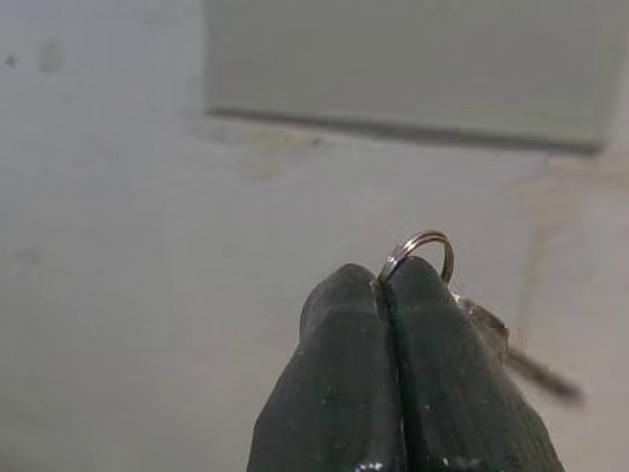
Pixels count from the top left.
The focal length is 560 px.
the surface at column 488, row 180 ↔ the surface at column 487, row 377 distance - 38.8 centimeters.
spatial distance the surface at column 266, row 422 to the surface at column 430, row 53 - 39.4 centimeters.
depth to the surface at column 266, row 422 - 6.5 centimeters.
the surface at column 385, row 373 or the surface at column 430, row 53 farther away - The surface at column 430, row 53.
distance from camera to the surface at column 488, row 180 - 43.1 centimeters.
nearer the camera, the surface at column 487, row 377 or the surface at column 111, row 112 - The surface at column 487, row 377.
camera-to-surface at column 214, row 202 distance - 52.4 centimeters.
the surface at column 385, row 373 ↔ the surface at column 111, row 112 distance - 52.5 centimeters.
